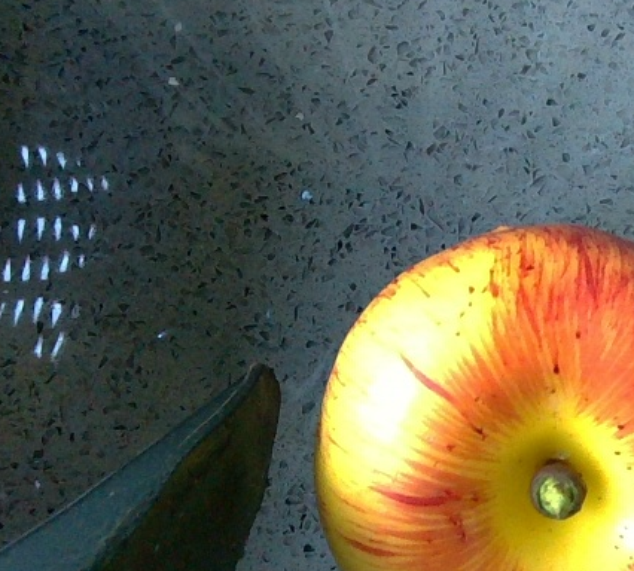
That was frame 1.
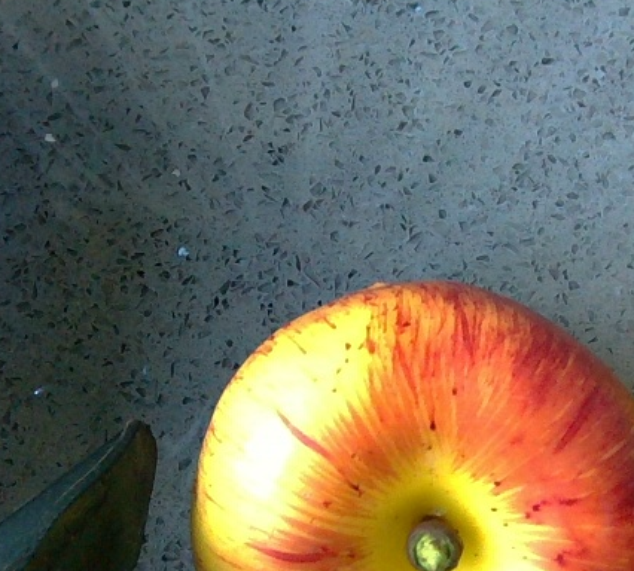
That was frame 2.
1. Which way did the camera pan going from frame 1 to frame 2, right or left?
Right
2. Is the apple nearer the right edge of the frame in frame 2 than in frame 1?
No
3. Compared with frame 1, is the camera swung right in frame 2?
Yes
